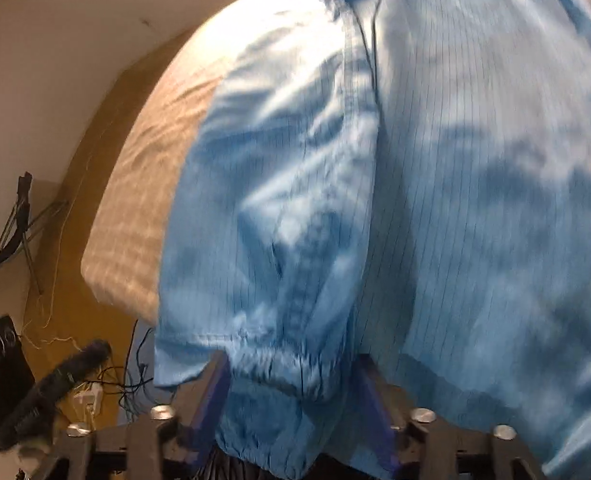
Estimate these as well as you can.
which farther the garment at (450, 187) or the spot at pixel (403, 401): the garment at (450, 187)
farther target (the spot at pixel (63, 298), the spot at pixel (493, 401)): the spot at pixel (63, 298)
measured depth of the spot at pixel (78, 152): 1.786m
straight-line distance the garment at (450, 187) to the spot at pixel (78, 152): 2.529m
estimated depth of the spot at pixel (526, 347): 0.093m
